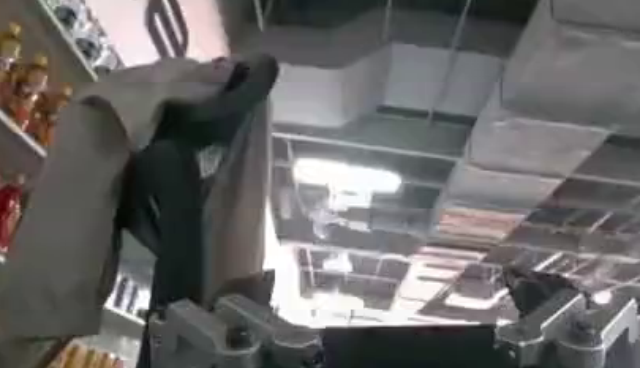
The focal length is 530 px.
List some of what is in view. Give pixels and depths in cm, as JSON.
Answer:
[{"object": "grey cloth", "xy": [97, 210], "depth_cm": 44.0}]

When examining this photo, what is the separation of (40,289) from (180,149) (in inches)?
5.74

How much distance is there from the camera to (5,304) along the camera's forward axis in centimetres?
41.5

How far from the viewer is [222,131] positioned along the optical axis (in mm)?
492

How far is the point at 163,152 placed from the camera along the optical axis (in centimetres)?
44.1

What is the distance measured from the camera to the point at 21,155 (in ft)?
3.57

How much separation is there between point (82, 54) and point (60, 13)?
115 mm

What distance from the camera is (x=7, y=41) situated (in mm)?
985

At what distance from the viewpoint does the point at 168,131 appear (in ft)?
1.57

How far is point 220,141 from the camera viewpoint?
0.49 m

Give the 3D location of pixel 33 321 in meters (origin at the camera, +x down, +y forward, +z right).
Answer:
(0.101, 0.411, -0.210)

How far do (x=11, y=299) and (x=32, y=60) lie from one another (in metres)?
0.80

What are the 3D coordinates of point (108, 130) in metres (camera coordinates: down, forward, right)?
(-0.045, 0.450, -0.175)

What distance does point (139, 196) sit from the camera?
0.47 m

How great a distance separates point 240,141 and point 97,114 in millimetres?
126
